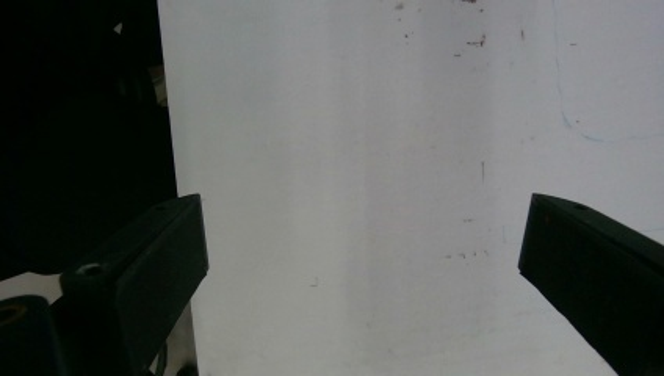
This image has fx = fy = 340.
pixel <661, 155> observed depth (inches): 10.2
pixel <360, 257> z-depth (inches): 10.5
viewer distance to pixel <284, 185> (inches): 10.5
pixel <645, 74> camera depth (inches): 10.1
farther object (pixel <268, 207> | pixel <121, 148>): pixel <121, 148>
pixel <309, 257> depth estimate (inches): 10.6
